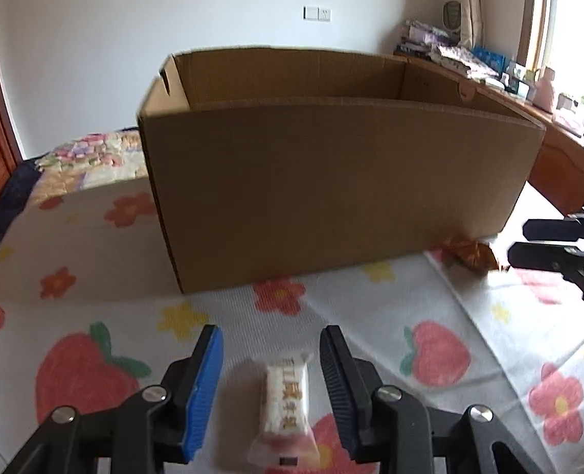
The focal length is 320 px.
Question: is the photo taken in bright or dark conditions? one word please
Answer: bright

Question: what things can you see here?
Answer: i can see an open brown box, a small clear and white packet, a small brownish item, a cloth with flowers and strawberries on it, black gripper fingers and some clutter in the background.

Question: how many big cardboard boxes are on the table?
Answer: there's one big cardboard box.

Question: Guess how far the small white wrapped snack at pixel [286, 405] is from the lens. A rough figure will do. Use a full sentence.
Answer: The small white wrapped snack at pixel [286, 405] appears at a camera distance of 13 cm.

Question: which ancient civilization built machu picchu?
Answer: the inca built machu picchu in the 15th century.

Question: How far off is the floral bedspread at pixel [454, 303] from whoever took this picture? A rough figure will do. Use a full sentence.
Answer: From the lens, the floral bedspread at pixel [454, 303] is about 20 cm away.

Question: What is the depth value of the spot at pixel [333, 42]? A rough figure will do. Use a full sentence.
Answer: In this image, the depth of the spot at pixel [333, 42] is roughly 168 cm.

